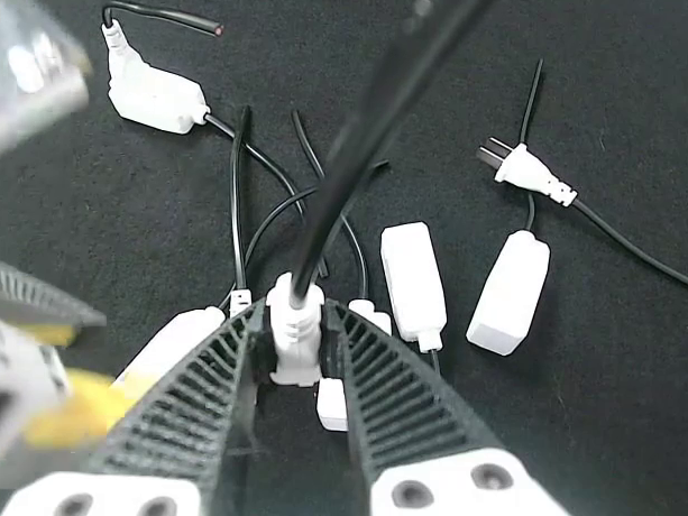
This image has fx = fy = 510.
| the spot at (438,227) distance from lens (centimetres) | 26.2 |
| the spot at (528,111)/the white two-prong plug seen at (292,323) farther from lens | spot at (528,111) |
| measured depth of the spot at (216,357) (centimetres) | 11.0 |
